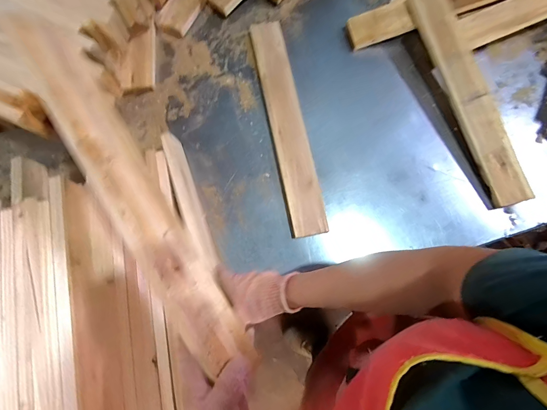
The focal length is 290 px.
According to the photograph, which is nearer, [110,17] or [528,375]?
[528,375]

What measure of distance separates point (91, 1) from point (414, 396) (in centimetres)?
74.8

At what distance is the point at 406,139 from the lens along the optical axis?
0.630m

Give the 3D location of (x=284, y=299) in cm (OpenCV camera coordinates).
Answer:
(1.6, 13.6, 41.0)

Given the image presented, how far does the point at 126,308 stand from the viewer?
48.3cm

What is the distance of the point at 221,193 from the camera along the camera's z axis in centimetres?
59.4

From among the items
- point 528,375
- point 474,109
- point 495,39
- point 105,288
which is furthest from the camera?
point 495,39

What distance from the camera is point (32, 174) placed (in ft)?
1.795

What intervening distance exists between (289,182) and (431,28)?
1.550ft

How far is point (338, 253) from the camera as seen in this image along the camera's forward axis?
570 mm

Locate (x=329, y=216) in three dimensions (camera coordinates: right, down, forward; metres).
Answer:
(0.115, 0.023, 0.583)

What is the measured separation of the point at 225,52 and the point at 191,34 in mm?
95

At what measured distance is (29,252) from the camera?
43.5 cm

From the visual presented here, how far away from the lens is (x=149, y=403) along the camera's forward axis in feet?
1.490

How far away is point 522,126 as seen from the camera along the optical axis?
2.232ft

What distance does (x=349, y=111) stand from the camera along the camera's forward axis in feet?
2.093

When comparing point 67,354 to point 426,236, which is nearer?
point 67,354

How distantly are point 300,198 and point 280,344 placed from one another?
915 mm

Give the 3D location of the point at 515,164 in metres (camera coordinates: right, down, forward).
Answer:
(0.510, -0.086, 0.603)

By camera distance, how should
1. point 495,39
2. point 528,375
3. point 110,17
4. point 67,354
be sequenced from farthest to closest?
point 495,39
point 110,17
point 67,354
point 528,375

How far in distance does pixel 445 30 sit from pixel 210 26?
1.749ft

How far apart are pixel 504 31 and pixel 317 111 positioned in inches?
19.42

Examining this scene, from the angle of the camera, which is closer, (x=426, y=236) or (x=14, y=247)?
(x=14, y=247)
